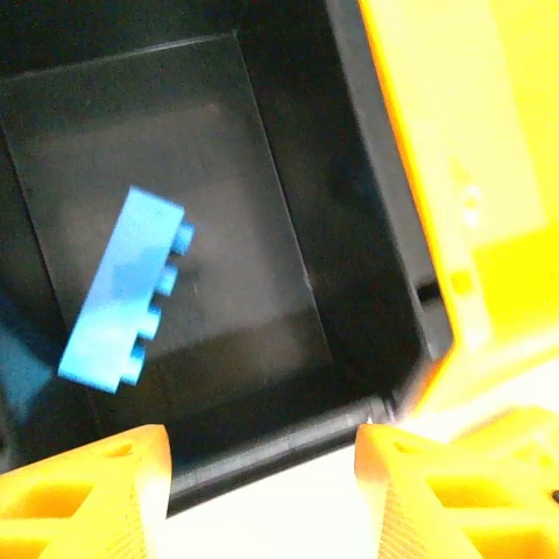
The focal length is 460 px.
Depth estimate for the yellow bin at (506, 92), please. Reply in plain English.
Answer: Maybe 8.3 inches.
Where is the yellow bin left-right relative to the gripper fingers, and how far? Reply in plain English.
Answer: For the yellow bin: 4.5 inches right.
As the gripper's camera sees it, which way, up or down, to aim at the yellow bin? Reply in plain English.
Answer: The gripper should go up.
